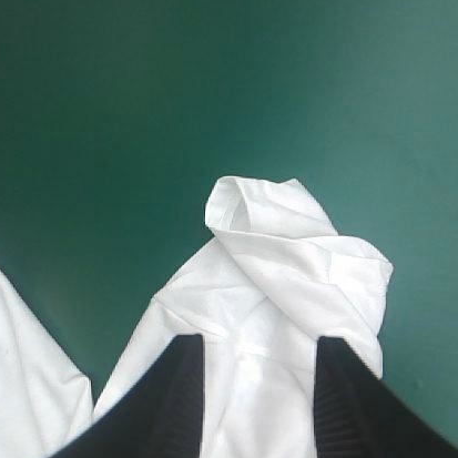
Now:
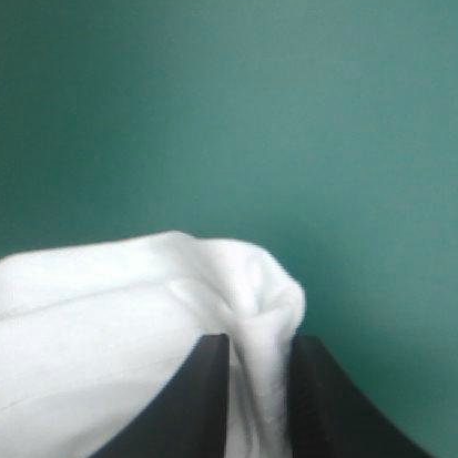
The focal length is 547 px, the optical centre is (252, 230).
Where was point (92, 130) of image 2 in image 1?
[410, 116]
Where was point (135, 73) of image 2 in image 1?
[436, 95]
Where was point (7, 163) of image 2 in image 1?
[367, 123]
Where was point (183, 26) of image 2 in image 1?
out of view
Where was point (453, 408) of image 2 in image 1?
out of view
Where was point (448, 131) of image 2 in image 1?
out of view
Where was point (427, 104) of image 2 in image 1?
out of view
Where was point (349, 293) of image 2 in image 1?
out of view
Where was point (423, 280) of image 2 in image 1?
out of view
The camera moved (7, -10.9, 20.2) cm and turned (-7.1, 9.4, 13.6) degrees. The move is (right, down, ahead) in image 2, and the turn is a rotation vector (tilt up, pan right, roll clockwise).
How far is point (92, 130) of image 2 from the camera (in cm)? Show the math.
Match in image 1: (410, 116)
Lens distortion: small
With the camera's turn undone = (410, 116) rotated by (7.1, -9.4, -13.6) degrees = (282, 24)
Shift in x = 282 - 92 = 190 px
Pixels from centre = 282 - 252 = 30 px
Depth = (focal length * move right - pixels from centre * move ahead) / shift = (547 * 7 - 30 * 20.2) / 190 = (3829 - 606) / 190 = 3223 / 190 = 17.0 cm
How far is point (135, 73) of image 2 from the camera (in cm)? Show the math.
Match in image 1: (436, 95)
Lens distortion: small
With the camera's turn undone = (436, 95) rotated by (7.1, -9.4, -13.6) degrees = (302, -3)
Shift in x = 302 - 135 = 167 px
Pixels from centre = 302 - 252 = 50 px
Depth = (focal length * move right - pixels from centre * move ahead) / shift = (547 * 7 - 50 * 20.2) / 167 = (3829 - 1010) / 167 = 2819 / 167 = 16.9 cm
